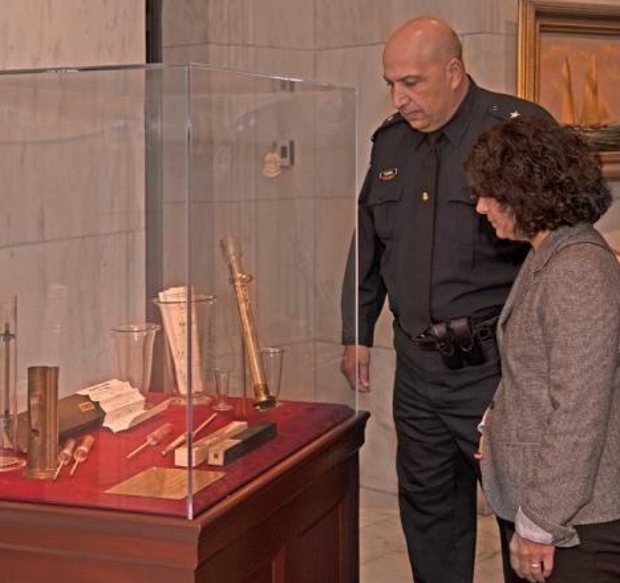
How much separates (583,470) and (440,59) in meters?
1.47

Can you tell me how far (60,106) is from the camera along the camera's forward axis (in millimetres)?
2796

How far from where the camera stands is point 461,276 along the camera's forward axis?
13.0ft

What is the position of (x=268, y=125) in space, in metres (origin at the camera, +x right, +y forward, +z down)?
(-0.09, 3.12, -0.38)

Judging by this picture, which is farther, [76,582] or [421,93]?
[421,93]

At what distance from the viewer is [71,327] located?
9.38ft

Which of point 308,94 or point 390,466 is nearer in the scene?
point 308,94

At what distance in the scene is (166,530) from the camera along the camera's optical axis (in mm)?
2668

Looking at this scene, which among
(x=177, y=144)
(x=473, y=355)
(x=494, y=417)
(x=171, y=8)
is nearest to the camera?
(x=177, y=144)

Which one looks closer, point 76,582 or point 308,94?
point 76,582

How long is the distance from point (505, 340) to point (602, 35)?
4.20 metres

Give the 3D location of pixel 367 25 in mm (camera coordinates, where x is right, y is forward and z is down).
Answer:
(283, 6849, -1319)

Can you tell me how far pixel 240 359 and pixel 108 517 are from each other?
0.52m

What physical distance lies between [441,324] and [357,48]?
10.6ft

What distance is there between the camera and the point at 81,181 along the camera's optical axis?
2.80 m

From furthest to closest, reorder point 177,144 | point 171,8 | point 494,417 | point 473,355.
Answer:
1. point 171,8
2. point 473,355
3. point 494,417
4. point 177,144

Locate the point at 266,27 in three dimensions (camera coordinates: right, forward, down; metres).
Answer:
(-0.22, 6.86, -1.32)

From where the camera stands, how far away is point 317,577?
3550 mm

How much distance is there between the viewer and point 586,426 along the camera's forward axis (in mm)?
2895

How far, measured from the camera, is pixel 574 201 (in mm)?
3026

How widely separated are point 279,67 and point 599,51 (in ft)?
5.27

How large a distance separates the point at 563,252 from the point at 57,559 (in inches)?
49.3

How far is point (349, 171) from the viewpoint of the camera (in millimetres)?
3768
